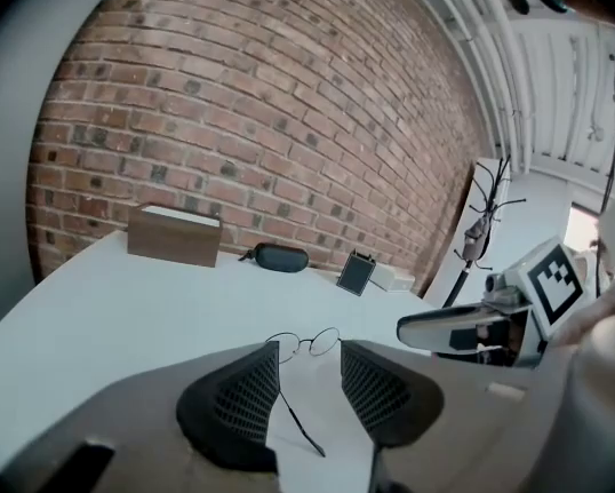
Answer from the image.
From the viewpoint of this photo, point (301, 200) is 552 mm away.
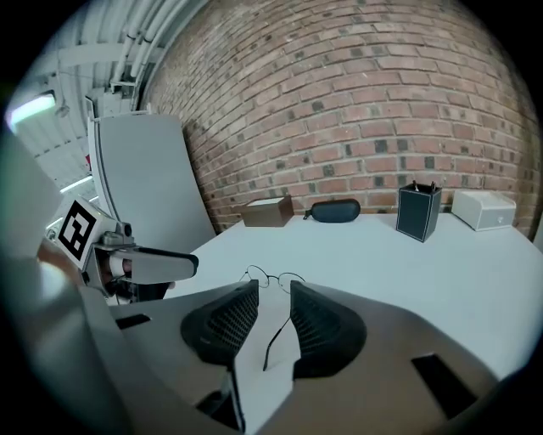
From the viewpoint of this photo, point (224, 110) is 512 mm away.
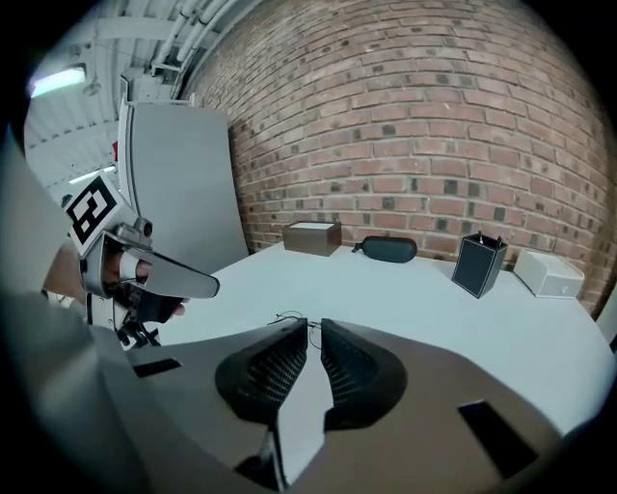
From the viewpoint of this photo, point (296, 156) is 547 mm away.
